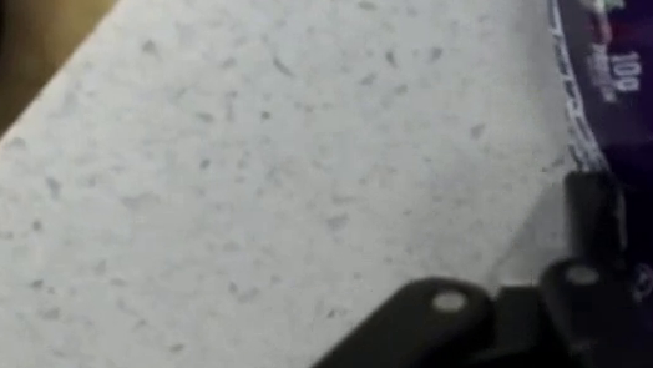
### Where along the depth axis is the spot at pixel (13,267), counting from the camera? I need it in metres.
about 0.184 metres

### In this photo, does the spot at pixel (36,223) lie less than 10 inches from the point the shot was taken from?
yes

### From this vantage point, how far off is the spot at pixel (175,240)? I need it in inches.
about 7.1 inches

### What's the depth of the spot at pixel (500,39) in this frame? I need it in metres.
about 0.163 metres

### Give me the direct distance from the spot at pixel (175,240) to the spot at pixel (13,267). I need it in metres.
about 0.029 metres

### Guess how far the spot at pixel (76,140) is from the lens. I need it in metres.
about 0.175 metres

